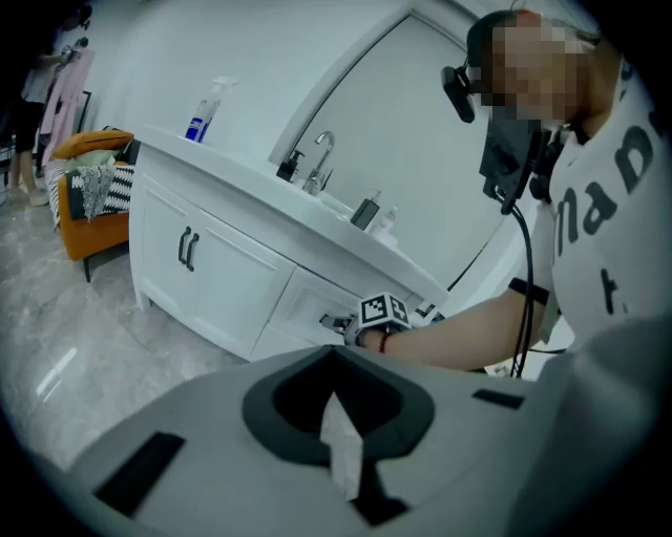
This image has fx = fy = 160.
Give me the direct distance from the chrome tap seen at (314, 179) to the spot at pixel (193, 288). (Unit: inches) Digits only.
Answer:
24.2
How far is the chrome tap seen at (314, 179) from where the picture was taken, in inches? Digits only.
Answer:
24.5
Going by depth from the camera, is the spot at pixel (193, 288) the nearer one relative to the spot at pixel (368, 345)?
Answer:
no
Tell me the distance from the viewpoint to the spot at pixel (347, 217). (Unit: inches) Digits only.
Answer:
27.6
Which of the spot at pixel (284, 250) and the spot at pixel (308, 340) is the camera farther from?
Answer:
spot at pixel (308, 340)
